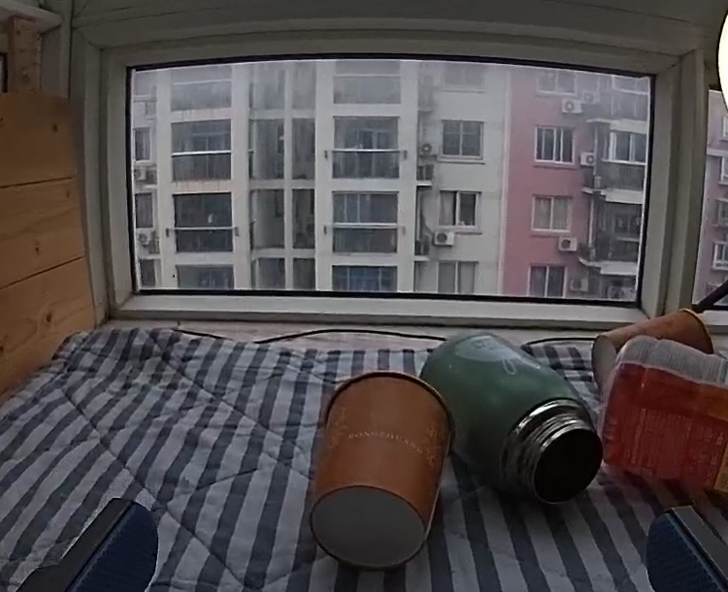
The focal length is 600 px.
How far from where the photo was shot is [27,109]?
0.527m

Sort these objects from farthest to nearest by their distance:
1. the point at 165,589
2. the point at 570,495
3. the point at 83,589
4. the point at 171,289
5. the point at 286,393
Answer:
the point at 171,289 → the point at 286,393 → the point at 570,495 → the point at 165,589 → the point at 83,589

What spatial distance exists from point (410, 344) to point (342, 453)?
0.350m

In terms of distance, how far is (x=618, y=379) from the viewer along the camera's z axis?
0.317 meters

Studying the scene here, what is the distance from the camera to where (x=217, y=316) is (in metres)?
0.689

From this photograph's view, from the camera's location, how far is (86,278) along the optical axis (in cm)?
65.1

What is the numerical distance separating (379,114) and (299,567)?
54.0 cm

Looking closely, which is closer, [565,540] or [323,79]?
[565,540]

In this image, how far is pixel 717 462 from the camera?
0.917 ft

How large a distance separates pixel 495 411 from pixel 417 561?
0.093 m

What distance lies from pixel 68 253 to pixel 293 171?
0.281 metres

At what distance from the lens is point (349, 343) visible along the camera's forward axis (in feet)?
2.038

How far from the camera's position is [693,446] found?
0.941 feet

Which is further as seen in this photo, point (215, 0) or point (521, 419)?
point (215, 0)

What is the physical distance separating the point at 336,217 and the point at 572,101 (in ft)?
1.036

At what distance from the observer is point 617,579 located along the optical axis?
24.1 cm

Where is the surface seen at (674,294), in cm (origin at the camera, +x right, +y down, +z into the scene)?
(37.0, -0.5, 64.8)

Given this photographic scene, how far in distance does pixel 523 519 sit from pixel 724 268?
0.545m

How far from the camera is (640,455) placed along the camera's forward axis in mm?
306

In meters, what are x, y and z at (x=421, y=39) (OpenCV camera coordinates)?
(0.060, -0.283, 0.614)

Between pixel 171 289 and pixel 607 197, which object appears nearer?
pixel 607 197

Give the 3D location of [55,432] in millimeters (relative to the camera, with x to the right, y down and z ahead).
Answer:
(-223, 94, 381)

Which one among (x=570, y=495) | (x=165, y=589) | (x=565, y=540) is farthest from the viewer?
(x=570, y=495)
